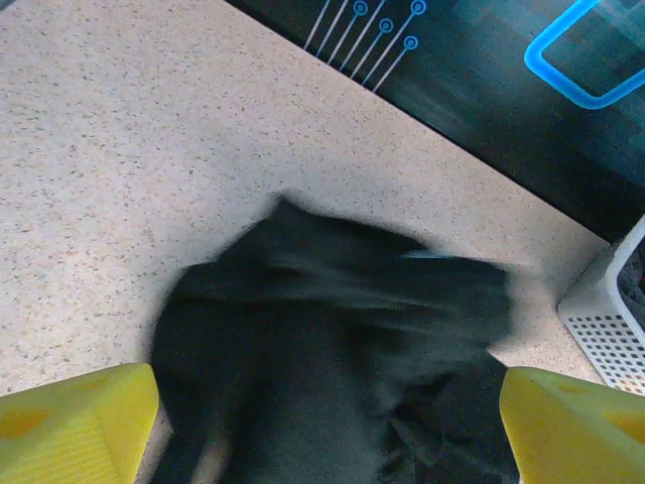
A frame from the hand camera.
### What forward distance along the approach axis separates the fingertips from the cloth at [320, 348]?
Still 0.134 metres.

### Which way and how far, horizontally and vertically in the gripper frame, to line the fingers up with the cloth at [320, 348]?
Go 0.005 metres to the left and 0.110 metres down.

